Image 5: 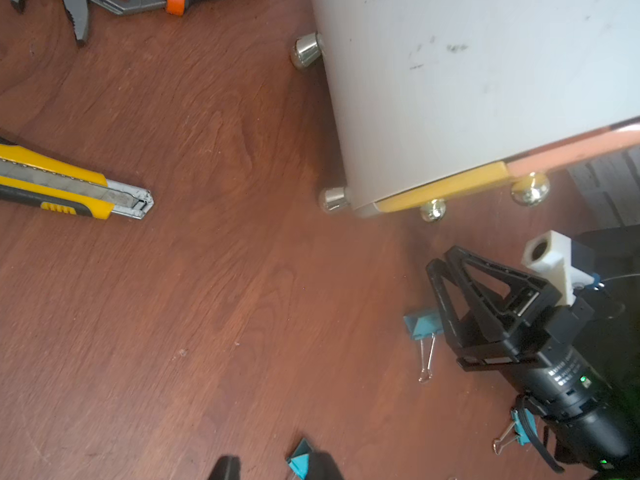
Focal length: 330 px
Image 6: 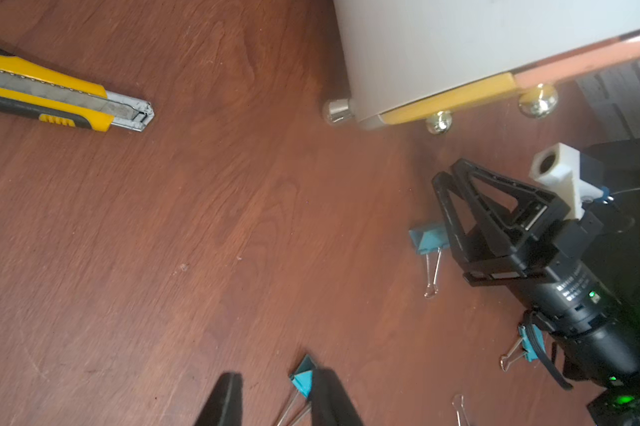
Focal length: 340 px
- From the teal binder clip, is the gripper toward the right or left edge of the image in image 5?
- Left.
